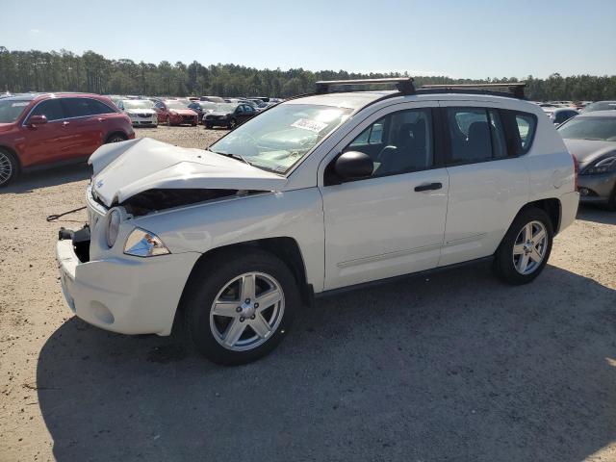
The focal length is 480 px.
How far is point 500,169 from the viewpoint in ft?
14.0

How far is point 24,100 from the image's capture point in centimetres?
987

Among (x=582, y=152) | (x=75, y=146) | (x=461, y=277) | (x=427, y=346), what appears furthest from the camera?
(x=75, y=146)

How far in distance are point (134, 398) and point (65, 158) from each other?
28.2 ft

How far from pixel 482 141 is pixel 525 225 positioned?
959mm

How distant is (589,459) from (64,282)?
337cm

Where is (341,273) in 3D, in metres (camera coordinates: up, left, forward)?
(-0.32, -0.25, 3.58)

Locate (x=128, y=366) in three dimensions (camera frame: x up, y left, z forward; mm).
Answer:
(-934, 1239, 3301)

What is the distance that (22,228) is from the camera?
250 inches

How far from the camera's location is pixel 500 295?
4.60m

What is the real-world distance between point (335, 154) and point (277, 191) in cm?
53

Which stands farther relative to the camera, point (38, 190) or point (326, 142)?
point (38, 190)

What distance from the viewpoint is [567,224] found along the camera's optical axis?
5.00 metres

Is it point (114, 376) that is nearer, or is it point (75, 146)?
point (114, 376)

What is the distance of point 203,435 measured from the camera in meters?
2.64

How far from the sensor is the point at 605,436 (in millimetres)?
2721

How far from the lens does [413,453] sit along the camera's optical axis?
8.35 feet

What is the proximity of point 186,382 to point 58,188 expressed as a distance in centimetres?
735

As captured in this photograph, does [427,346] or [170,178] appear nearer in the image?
[170,178]

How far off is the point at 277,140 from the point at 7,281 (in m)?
3.02

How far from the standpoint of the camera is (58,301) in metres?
4.21

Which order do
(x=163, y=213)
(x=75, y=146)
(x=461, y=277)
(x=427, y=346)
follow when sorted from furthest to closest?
(x=75, y=146) → (x=461, y=277) → (x=427, y=346) → (x=163, y=213)

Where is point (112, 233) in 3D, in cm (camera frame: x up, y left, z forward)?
(-2, 125, 306)
